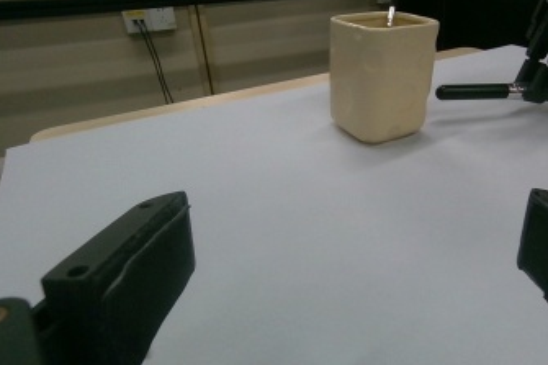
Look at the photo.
What's the cup's width? Answer: around 0.095 m
